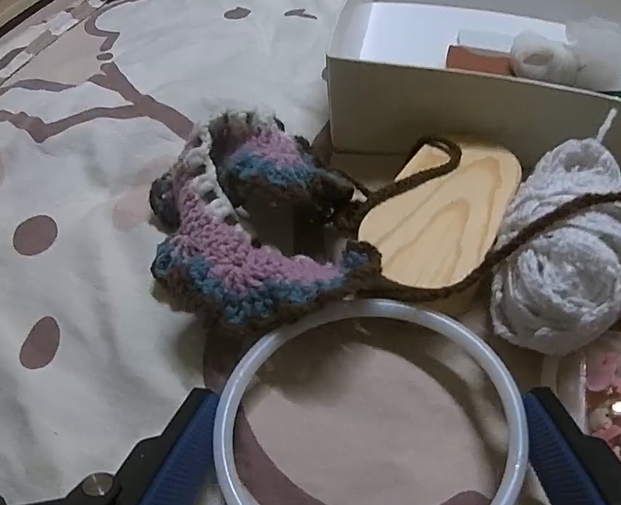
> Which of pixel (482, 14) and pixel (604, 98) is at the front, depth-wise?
pixel (604, 98)
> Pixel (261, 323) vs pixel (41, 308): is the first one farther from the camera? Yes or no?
no
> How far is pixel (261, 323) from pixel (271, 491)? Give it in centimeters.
4.9
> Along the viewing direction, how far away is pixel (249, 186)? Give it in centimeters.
14.4
